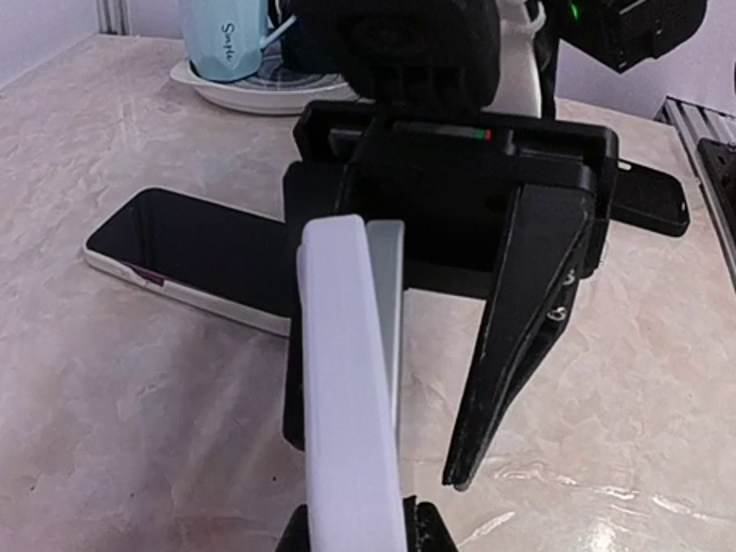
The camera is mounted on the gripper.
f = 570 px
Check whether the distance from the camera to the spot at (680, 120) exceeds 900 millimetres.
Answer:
Nope.
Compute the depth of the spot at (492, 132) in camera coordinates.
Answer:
155 millimetres.
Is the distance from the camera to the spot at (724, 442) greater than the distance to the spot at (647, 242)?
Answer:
Nope.
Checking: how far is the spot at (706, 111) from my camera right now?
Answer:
559 millimetres.
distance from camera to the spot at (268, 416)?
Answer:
243 millimetres.
